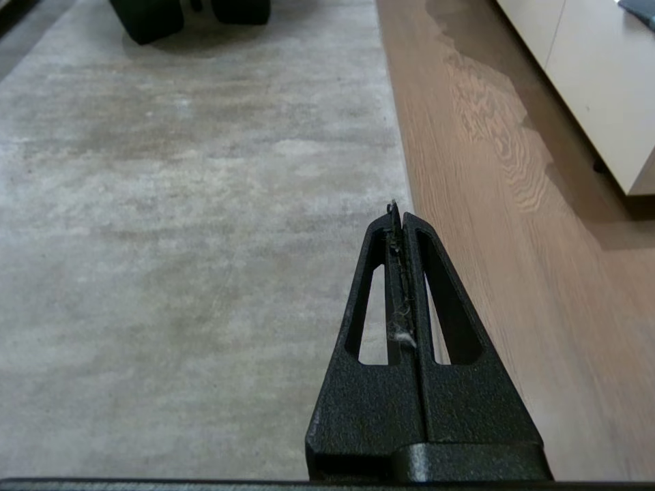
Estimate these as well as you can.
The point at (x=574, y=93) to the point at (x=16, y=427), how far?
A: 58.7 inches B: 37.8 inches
A
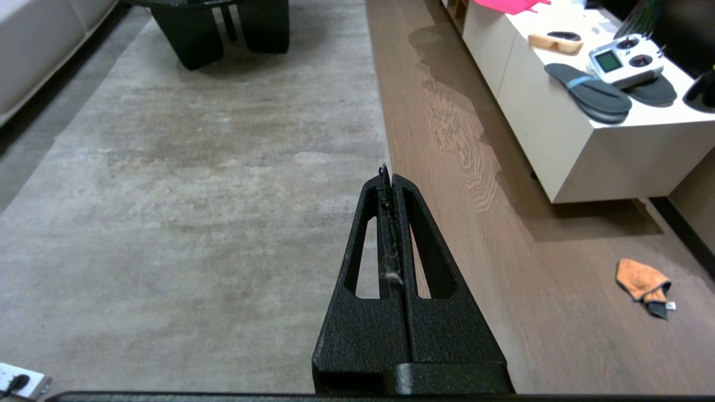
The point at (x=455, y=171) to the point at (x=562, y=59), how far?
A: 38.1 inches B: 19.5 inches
B
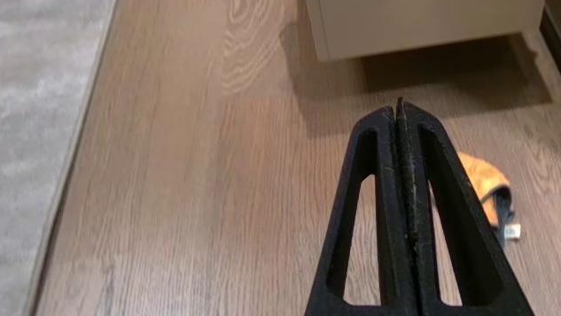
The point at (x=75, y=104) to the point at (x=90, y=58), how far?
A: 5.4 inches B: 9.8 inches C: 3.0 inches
A
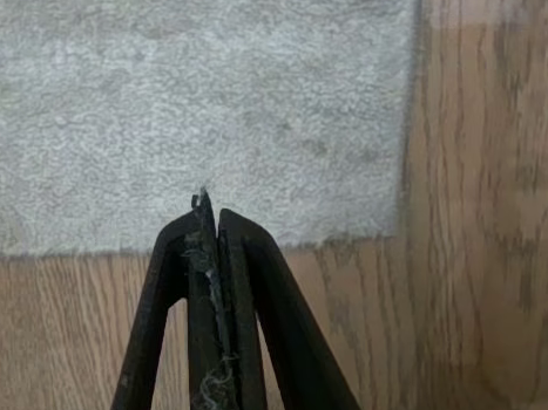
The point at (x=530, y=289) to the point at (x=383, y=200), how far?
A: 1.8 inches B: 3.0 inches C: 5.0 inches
C
